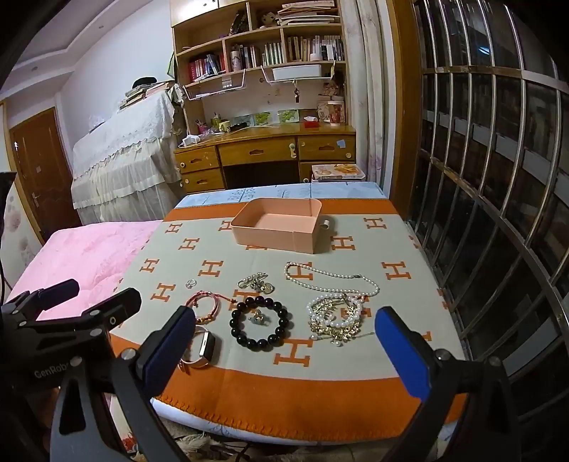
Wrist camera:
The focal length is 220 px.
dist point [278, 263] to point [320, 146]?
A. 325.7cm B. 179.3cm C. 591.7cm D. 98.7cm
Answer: D
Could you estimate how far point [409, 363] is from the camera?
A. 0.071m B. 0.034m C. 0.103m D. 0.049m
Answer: A
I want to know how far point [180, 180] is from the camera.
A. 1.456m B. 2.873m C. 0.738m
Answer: A
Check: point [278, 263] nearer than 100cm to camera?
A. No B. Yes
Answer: B
